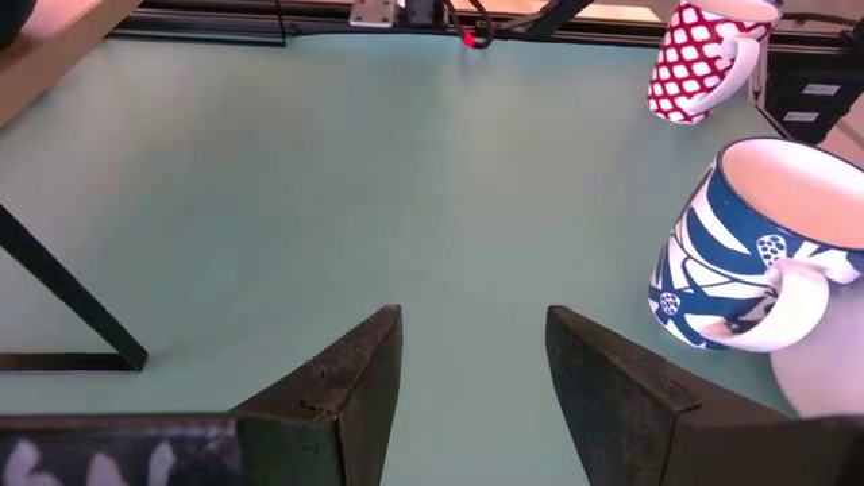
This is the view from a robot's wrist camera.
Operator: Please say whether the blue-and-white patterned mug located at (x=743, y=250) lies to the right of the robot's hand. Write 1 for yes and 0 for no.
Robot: 1
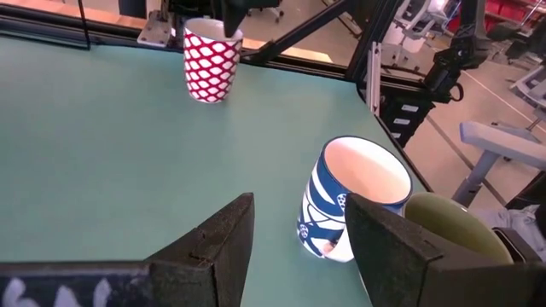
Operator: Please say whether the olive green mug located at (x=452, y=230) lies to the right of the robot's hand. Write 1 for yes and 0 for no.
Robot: 1
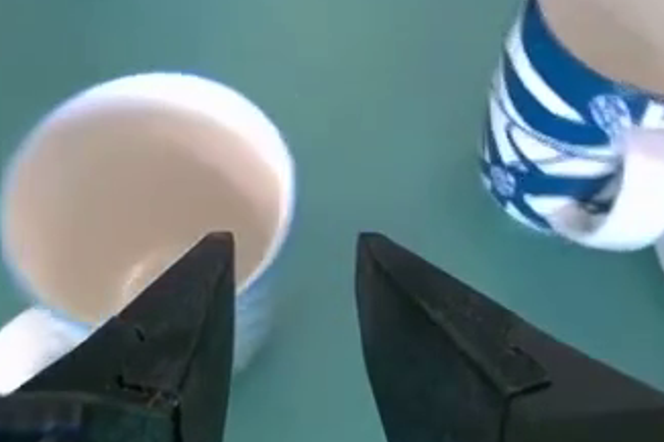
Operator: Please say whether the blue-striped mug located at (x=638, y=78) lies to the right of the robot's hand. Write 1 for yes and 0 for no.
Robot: 1
